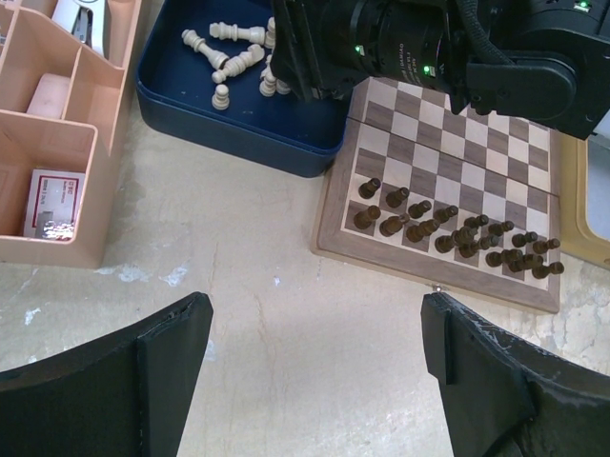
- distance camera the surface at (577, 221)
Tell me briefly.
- Around 442 mm.
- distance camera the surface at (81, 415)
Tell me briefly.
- Around 76 mm.
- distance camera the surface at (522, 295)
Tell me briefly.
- Around 424 mm.
